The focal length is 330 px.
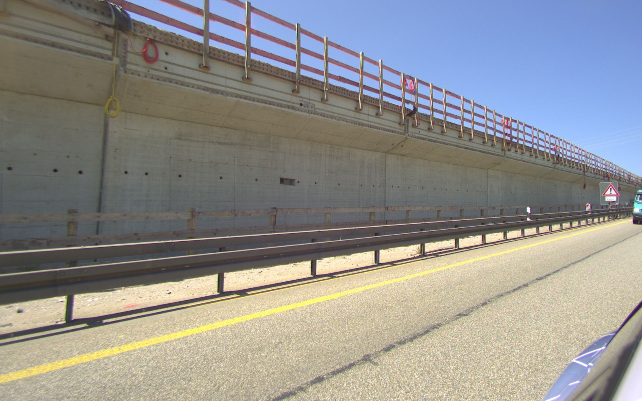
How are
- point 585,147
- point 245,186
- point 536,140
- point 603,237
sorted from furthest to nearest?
point 585,147
point 536,140
point 603,237
point 245,186

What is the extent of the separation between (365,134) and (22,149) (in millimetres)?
9532

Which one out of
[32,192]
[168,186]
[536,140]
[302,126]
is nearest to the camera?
[32,192]

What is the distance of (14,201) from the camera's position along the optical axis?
6584mm

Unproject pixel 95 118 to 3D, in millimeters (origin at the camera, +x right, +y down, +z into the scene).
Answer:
(-4994, -1704, 7485)

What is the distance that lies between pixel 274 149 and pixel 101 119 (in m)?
4.56

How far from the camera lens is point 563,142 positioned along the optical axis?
2630 cm

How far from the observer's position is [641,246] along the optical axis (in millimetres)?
10753

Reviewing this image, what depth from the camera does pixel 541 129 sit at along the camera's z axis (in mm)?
23219

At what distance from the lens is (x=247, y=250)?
811 cm

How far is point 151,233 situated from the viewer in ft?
26.4

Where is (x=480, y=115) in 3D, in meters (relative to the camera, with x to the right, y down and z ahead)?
(8.58, -4.09, 17.35)

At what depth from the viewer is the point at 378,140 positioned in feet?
42.2

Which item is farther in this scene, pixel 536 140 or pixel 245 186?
pixel 536 140

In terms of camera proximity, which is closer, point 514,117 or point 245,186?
point 245,186

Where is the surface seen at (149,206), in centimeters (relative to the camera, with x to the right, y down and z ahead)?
(-405, 22, 803)

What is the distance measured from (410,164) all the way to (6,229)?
44.4 feet

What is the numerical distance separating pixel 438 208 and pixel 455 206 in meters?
1.45

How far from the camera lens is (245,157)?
9705mm

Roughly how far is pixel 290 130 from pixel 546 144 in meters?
22.2

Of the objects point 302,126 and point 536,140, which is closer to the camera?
point 302,126

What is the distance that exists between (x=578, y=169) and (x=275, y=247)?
32408mm

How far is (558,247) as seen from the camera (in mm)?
10574
